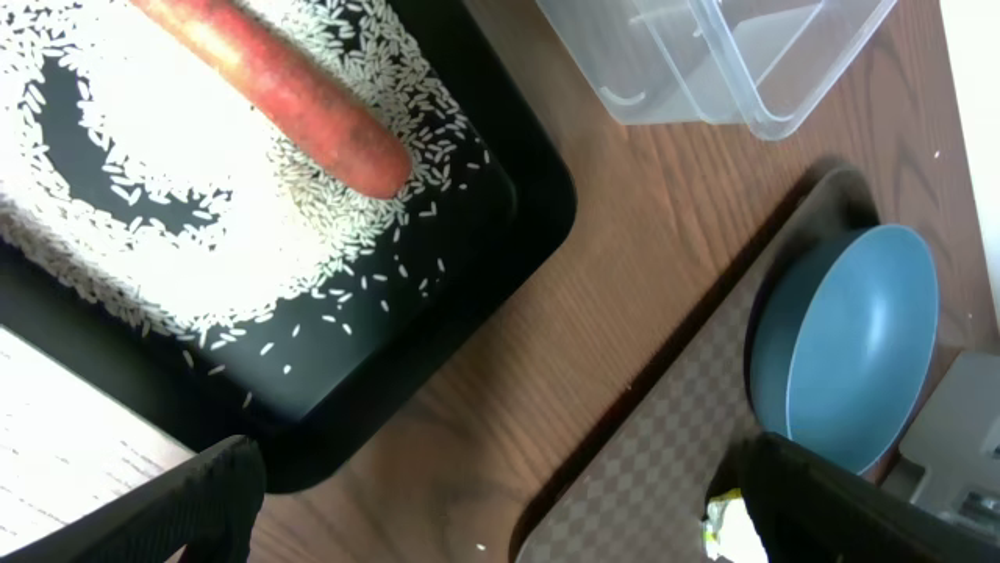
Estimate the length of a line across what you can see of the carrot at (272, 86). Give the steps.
True span ~ 2.6 cm
Edge pixels: (256, 106), (301, 54)
Apparent span = sqrt((301 - 256)**2 + (106 - 54)**2) = 69 px
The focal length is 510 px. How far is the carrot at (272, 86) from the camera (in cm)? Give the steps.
Distance = focal length * true span / apparent span = 510 * 2.6 / 69 = 19.2 cm
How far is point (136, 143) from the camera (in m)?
0.186
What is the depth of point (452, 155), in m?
0.243
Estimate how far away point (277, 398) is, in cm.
22.6
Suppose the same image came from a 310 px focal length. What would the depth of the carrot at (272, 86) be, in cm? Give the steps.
Distance = focal length * true span / apparent span = 310 * 2.6 / 69 = 11.7 cm
